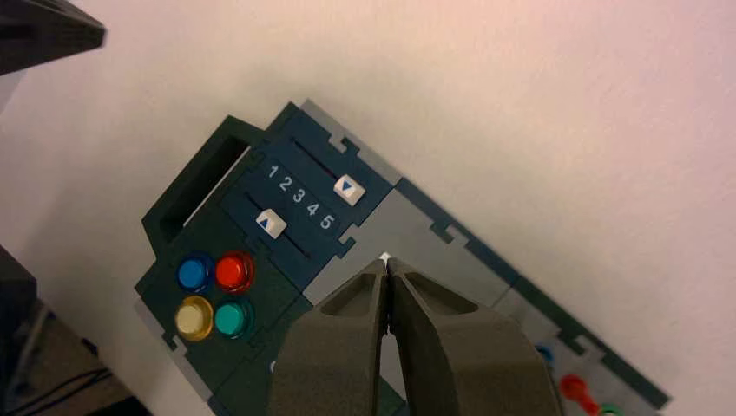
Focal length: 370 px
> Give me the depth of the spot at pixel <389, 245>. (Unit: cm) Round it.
It's about 25 centimeters away.
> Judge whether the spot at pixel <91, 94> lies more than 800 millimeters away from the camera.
No.
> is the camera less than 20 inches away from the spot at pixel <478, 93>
Yes.
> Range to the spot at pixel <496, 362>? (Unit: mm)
The camera is 70 millimeters from the spot at pixel <496, 362>.
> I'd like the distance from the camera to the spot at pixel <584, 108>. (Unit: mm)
Depth: 312 millimeters.
